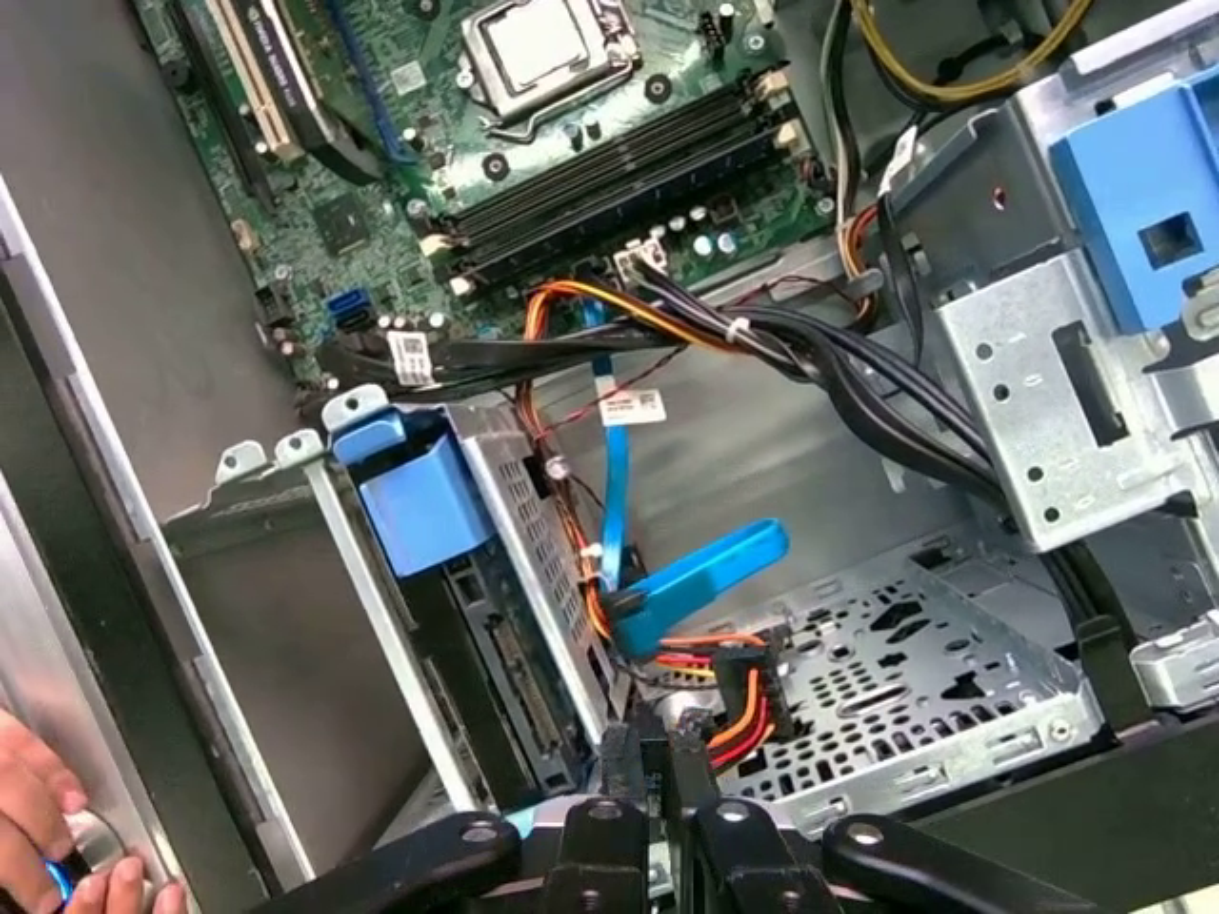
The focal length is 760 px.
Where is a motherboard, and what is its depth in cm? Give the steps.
Position in the image: (421, 160)
Opposite edges: (220, 196), (783, 48)
Size in pixels = √((783 − 220)² + (196 − 48)²) = 582 px
True size ≈ 25.2 cm
Depth = focal length × true size ÷ size in pixels = 760 × 25.2 ÷ 582 = 32.9 cm
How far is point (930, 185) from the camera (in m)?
0.222
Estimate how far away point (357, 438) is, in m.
0.183
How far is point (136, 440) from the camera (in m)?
0.230
